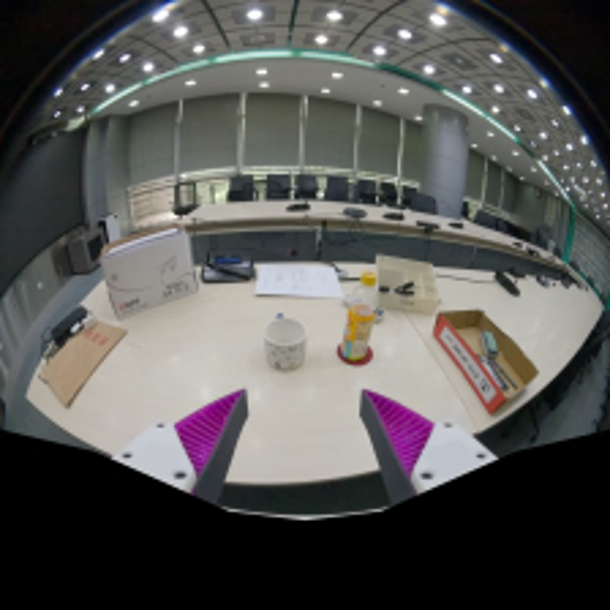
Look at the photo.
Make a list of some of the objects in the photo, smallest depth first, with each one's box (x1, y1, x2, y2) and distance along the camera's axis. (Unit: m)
- red cardboard box: [433, 310, 539, 414], 0.381 m
- orange juice bottle: [340, 302, 376, 362], 0.477 m
- white patterned mug: [264, 316, 308, 370], 0.571 m
- white cardboard box: [101, 226, 199, 319], 0.622 m
- white paper sheet: [256, 264, 343, 300], 0.852 m
- black office chair: [474, 210, 498, 229], 2.964 m
- black office chair: [411, 193, 438, 215], 3.204 m
- black office chair: [226, 174, 259, 202], 4.342 m
- black office chair: [267, 174, 291, 199], 4.406 m
- black office chair: [324, 177, 349, 202], 4.740 m
- black office chair: [294, 174, 319, 199], 4.740 m
- black office chair: [354, 180, 376, 204], 5.198 m
- black office chair: [379, 182, 398, 207], 5.513 m

